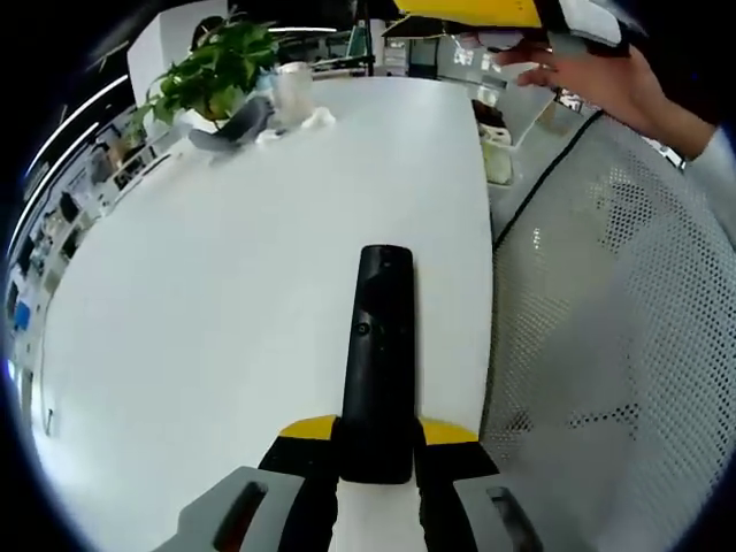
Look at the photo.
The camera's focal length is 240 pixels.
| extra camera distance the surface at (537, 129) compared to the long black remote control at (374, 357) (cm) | 51.9 |
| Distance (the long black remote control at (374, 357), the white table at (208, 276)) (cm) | 16.9 |
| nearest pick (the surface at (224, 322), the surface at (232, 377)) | surface at (232, 377) |
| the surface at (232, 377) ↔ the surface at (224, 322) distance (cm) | 4.5 |
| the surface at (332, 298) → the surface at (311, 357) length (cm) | 4.3 |
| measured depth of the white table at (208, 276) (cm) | 17.8 |
